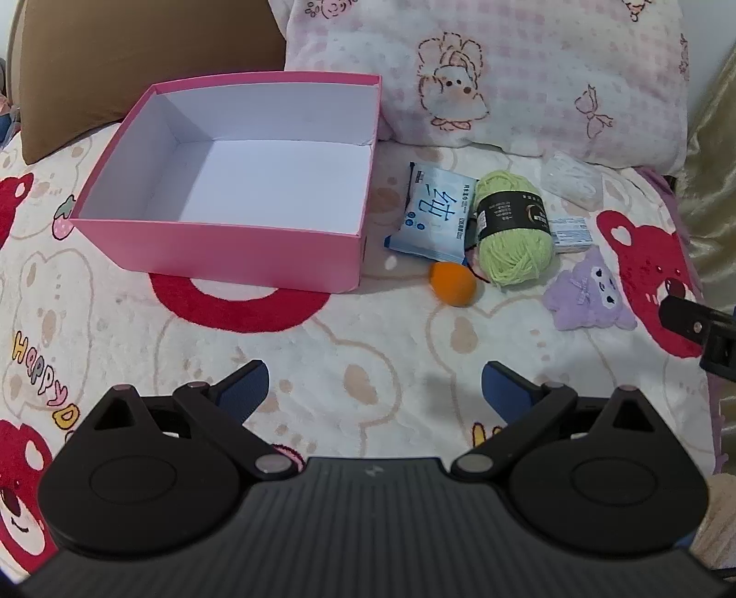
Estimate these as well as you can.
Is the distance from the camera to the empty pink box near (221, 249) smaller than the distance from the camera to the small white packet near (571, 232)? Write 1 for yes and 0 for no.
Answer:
1
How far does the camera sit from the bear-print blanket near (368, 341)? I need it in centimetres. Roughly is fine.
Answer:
Roughly 31 cm from the viewpoint.
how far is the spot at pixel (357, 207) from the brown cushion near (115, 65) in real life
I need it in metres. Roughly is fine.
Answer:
It comes to 0.46 m.
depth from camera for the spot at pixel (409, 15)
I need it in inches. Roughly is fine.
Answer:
Estimated at 12 in.
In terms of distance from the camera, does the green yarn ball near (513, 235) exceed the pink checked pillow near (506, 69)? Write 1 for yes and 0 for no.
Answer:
0
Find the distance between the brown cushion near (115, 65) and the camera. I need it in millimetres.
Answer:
Around 332 mm.
